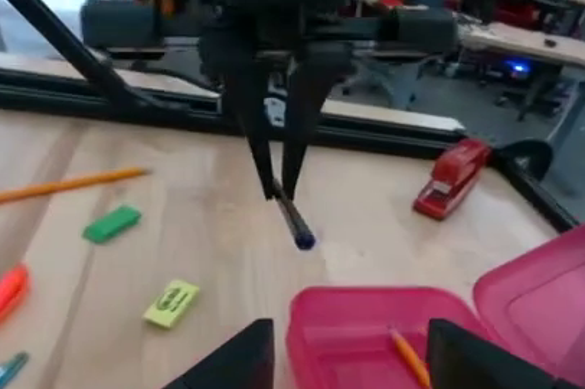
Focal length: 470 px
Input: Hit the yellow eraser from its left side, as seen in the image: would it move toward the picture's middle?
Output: yes
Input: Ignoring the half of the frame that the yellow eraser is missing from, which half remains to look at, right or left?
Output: left
